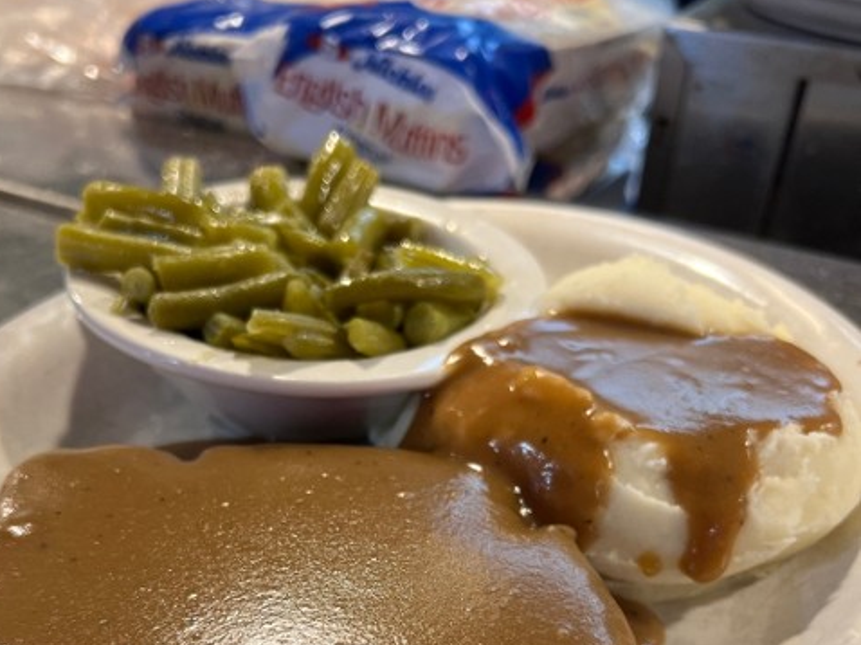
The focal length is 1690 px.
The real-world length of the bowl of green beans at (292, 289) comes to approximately 12cm.
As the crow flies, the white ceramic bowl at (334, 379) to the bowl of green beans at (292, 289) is 3cm.
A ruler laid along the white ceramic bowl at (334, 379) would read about 11cm.
